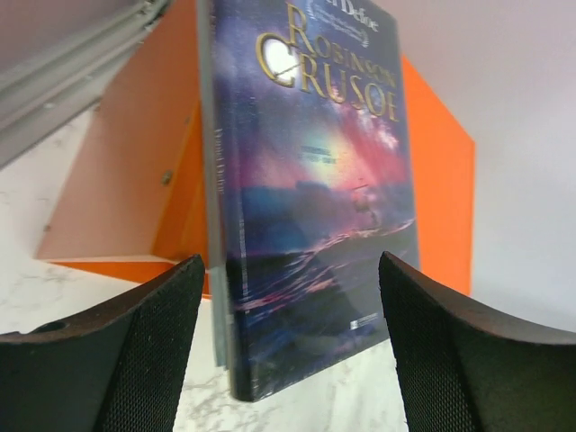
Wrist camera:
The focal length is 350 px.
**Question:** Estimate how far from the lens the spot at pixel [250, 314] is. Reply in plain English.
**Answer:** Depth: 14.4 cm.

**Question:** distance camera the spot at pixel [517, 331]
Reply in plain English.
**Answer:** 7.0 cm from the camera.

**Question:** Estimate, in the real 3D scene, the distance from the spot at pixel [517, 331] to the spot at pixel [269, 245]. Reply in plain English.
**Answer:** Straight line: 10.1 cm.

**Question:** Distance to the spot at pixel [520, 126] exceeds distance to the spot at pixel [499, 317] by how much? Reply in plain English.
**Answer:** by 36.4 cm

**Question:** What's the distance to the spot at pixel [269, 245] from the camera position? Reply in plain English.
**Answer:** Maybe 15.4 cm.

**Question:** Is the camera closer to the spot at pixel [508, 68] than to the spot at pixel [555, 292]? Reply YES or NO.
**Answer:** YES

